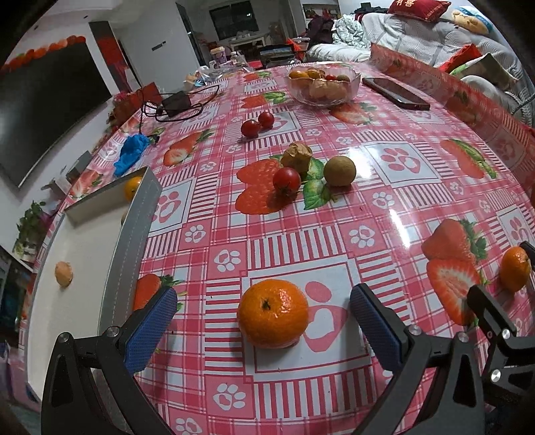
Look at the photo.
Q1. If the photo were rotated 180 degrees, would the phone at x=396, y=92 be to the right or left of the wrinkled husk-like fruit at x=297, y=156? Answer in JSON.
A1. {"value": "left"}

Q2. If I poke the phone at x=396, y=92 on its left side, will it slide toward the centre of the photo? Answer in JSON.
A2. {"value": "no"}

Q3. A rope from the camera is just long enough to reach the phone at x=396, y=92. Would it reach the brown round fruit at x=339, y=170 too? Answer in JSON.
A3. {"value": "yes"}

